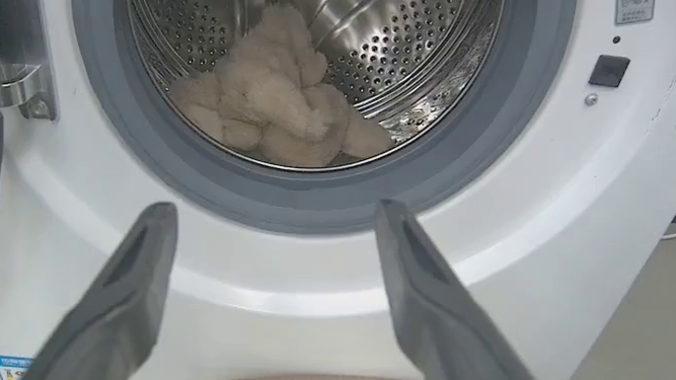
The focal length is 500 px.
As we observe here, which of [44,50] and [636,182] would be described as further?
[636,182]

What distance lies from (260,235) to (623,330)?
2.280 ft

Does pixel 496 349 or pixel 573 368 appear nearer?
pixel 496 349

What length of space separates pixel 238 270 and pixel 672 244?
3.241 feet

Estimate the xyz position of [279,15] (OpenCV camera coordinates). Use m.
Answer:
(-0.077, -0.220, 0.617)

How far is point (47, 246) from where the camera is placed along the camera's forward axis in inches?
15.55

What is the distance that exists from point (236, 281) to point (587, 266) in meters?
0.31

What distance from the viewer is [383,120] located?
2.504ft

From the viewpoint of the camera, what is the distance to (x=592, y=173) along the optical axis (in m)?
0.40

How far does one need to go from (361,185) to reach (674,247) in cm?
90.3

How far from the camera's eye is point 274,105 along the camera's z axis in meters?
0.58

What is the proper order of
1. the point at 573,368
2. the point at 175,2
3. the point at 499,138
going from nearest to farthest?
the point at 499,138 → the point at 573,368 → the point at 175,2

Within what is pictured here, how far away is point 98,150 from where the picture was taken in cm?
37.3

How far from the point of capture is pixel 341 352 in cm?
48.6

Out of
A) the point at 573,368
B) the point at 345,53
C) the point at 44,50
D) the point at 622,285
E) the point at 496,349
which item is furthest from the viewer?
the point at 345,53

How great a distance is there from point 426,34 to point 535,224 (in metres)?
0.41

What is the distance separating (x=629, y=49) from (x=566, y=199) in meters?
0.12

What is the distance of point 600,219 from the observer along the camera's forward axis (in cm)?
41.6

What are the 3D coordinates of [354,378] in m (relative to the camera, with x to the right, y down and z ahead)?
(0.014, 0.191, 0.505)

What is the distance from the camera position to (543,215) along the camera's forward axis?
426 millimetres

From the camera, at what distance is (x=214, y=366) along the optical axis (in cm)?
48.8

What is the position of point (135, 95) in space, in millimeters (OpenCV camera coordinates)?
(-152, -70, 356)

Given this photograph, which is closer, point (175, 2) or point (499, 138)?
point (499, 138)
